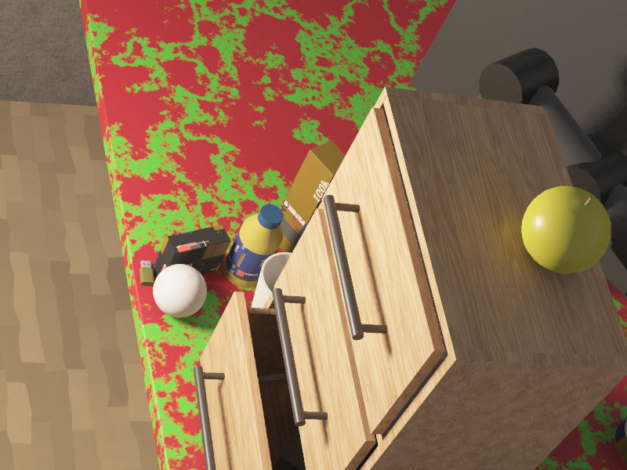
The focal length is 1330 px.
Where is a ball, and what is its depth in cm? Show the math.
Location: (179, 291)
Endpoints: (153, 290), (206, 290)
Apparent size = 206 - 153 = 53 px
Real size: about 6.5 cm
Distance = focal length * real size / apparent size = 1330 * 6.5 / 53 = 163.1 cm
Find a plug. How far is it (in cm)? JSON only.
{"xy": [146, 273], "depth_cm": 169.4}
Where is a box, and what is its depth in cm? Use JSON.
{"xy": [308, 192], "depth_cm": 171.8}
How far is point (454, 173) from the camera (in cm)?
127.0
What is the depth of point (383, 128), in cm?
129.3
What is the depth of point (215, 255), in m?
1.708
